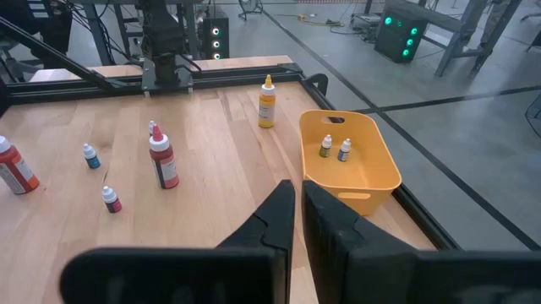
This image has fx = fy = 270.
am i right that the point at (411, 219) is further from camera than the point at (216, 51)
Nope
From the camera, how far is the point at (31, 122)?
About 0.59 m
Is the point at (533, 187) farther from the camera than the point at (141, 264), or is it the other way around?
The point at (533, 187)
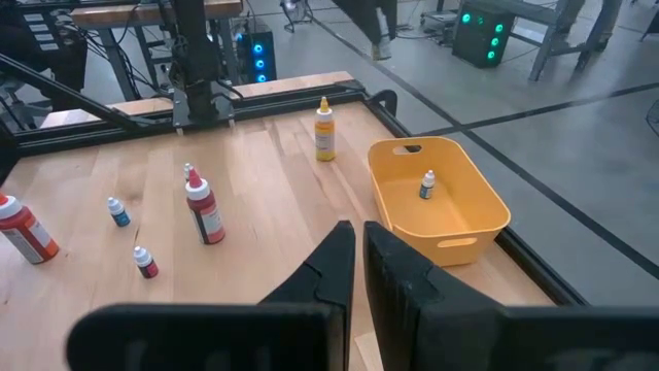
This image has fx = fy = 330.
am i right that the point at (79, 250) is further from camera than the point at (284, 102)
Nope
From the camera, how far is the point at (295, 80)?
About 0.91 m
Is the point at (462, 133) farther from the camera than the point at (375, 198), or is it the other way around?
The point at (462, 133)
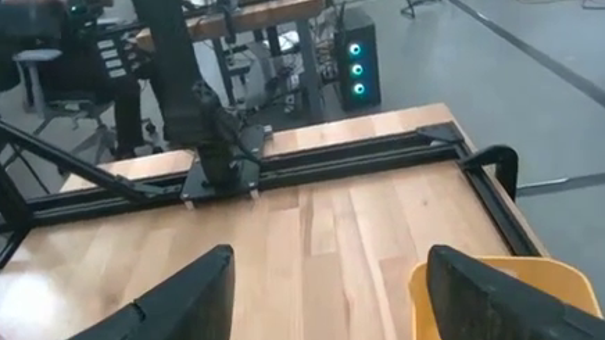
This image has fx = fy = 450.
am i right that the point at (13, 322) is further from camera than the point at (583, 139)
Nope
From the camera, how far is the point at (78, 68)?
About 2.13 m
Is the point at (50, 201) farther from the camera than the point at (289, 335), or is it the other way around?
The point at (50, 201)
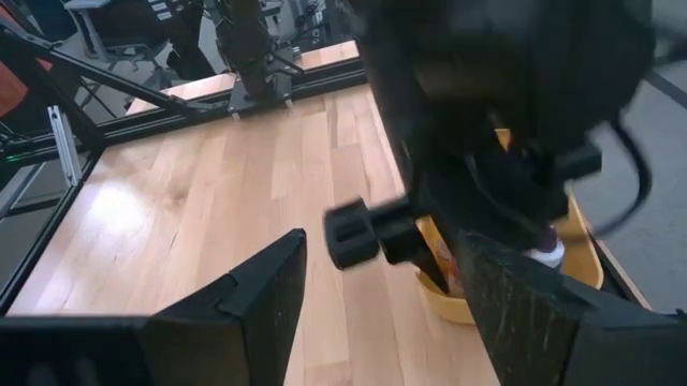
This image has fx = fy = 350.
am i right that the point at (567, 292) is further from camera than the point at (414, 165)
Nope
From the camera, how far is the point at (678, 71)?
About 1.80 m
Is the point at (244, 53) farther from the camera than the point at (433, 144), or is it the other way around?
The point at (244, 53)
